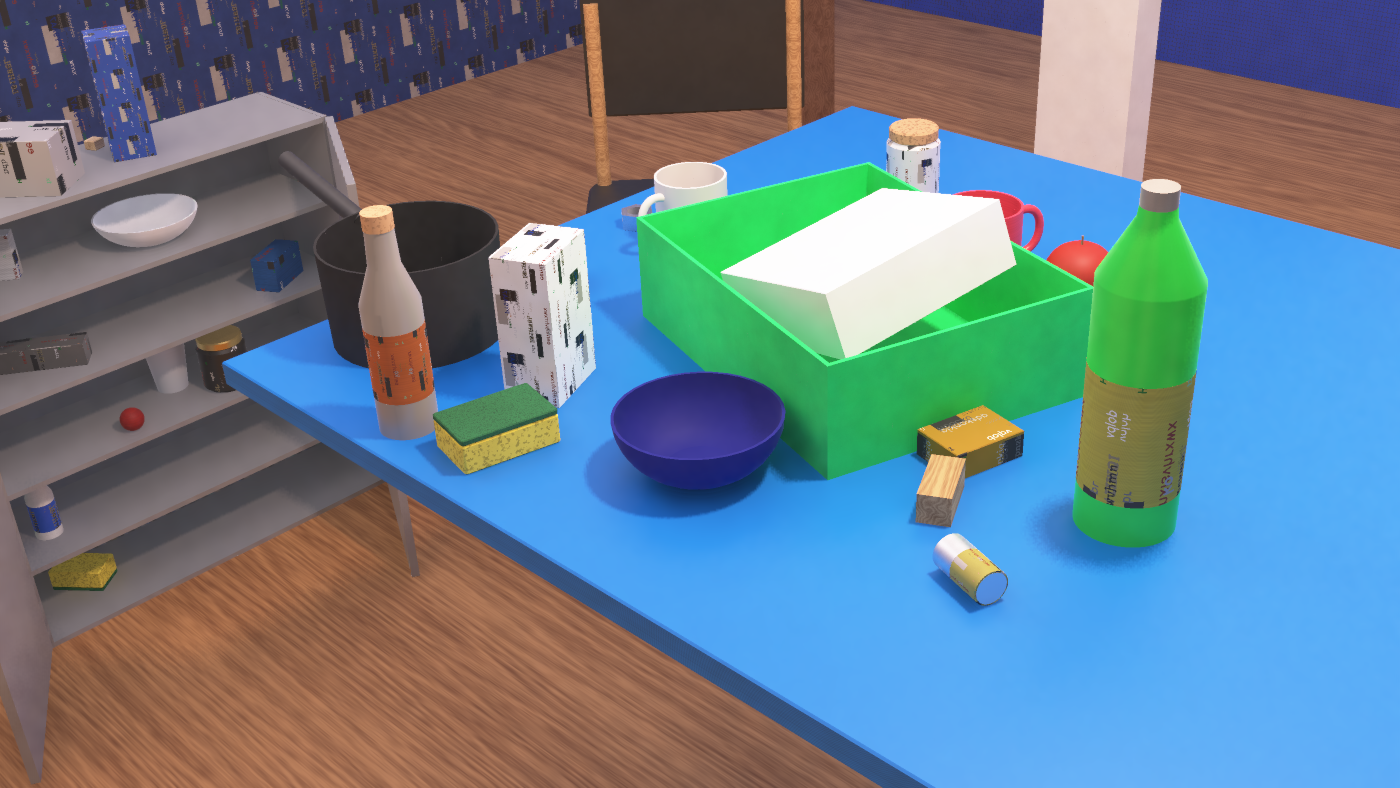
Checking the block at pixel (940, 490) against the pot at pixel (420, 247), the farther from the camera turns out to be the pot.
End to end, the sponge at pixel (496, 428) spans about twelve centimetres.
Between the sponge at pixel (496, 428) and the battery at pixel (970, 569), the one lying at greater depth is the sponge.
